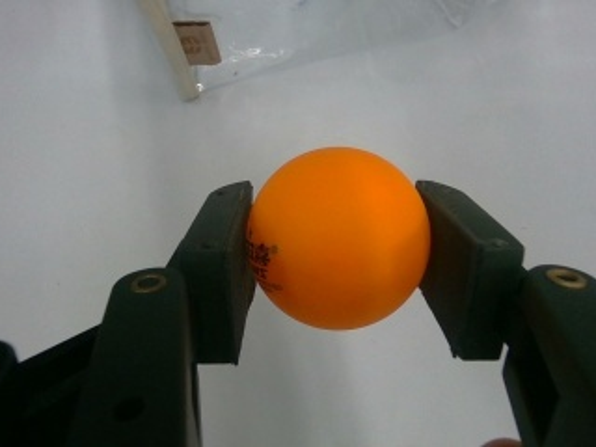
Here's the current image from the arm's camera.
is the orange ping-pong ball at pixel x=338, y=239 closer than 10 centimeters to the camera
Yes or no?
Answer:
Yes.
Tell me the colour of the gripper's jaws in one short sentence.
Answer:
The gripper's jaws are a very dark, blackish green.
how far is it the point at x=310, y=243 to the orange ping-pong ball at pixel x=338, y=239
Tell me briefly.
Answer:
The distance is about 0.6 centimeters.
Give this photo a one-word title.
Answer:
Grasped
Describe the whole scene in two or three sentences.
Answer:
A dark two-jawed gripper holds a bright orange ball with some dark printing on its left side. Behind it is a plain, pale surface. Near the top edge are some clear plastic, a small brown piece and a pale, narrow stick-like object.
